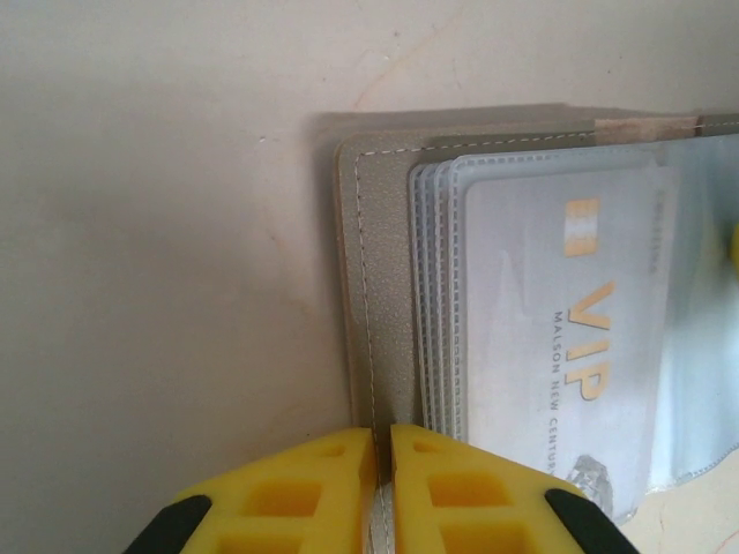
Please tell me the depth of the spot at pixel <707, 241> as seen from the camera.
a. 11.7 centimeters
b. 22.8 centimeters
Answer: a.
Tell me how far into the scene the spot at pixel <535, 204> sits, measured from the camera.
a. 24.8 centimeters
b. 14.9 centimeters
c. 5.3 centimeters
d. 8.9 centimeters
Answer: d.
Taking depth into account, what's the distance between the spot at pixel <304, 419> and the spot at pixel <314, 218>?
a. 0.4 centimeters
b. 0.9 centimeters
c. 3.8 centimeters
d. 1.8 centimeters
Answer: c.
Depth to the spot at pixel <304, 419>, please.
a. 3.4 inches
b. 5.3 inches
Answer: a.
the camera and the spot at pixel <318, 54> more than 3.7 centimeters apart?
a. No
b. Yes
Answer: b.
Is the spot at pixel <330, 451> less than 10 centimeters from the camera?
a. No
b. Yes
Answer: b.
